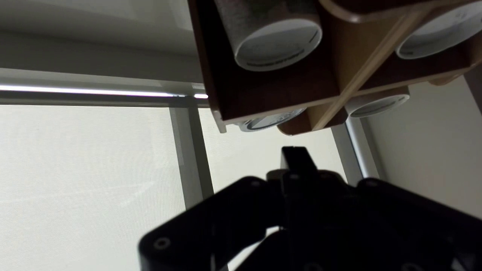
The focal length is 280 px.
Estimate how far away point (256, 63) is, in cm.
20.7
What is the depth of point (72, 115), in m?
0.79
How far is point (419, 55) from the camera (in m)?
0.21
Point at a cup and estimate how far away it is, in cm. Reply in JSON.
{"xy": [272, 26], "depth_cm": 16.5}
